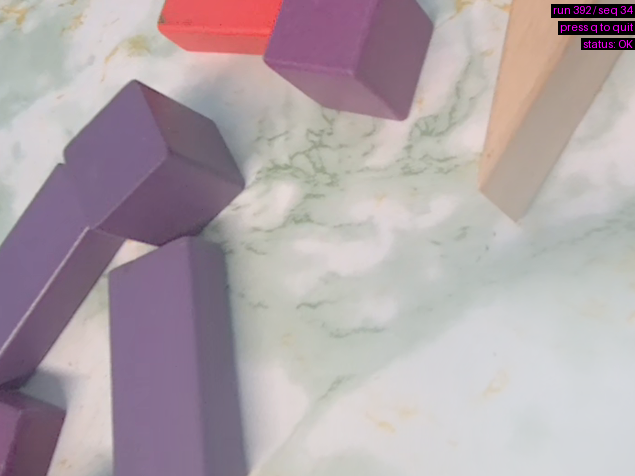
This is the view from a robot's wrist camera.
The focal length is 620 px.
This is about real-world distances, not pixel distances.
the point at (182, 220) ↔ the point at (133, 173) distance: 2.1 cm.
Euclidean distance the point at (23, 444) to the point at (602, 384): 15.8 cm.
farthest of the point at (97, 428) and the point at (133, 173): The point at (97, 428).
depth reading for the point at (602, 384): 12.6 cm.
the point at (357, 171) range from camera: 17.0 cm.
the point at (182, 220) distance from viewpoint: 18.7 cm.
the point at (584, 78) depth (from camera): 12.6 cm.
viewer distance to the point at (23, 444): 19.6 cm.
